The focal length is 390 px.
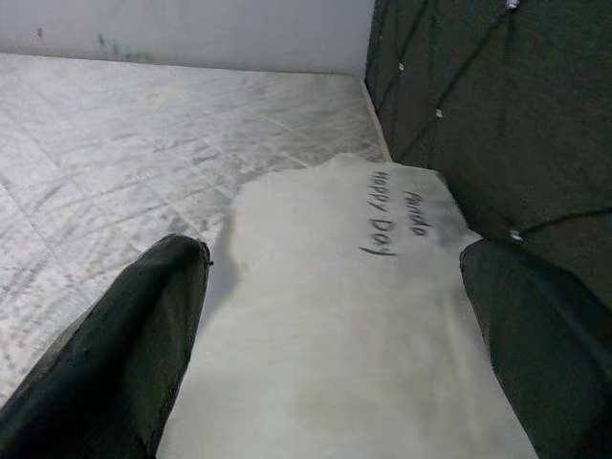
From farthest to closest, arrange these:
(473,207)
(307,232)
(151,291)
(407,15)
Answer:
(407,15)
(473,207)
(307,232)
(151,291)

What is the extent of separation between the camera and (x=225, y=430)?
271 millimetres

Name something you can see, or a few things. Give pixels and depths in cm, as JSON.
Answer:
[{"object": "pillow", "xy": [345, 288], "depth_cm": 32.8}]

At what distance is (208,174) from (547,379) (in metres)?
0.751

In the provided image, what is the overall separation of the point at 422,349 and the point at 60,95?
3.667 feet

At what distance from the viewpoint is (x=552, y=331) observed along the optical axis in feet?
0.228

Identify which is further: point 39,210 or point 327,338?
point 39,210

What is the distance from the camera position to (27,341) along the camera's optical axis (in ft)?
1.526

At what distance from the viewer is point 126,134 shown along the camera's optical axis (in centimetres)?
87.4

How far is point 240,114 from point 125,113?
11.04 inches

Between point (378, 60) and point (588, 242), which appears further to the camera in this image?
point (378, 60)

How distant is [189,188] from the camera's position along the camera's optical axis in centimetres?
73.0

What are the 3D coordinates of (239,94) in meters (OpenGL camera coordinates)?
(-0.186, 0.373, -1.086)

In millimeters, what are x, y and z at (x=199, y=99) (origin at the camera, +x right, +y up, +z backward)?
(-287, 343, -1043)

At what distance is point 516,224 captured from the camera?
0.383 metres

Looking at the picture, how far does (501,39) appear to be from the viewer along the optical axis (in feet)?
1.382

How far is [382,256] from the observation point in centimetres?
35.4

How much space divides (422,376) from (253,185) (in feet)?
1.230
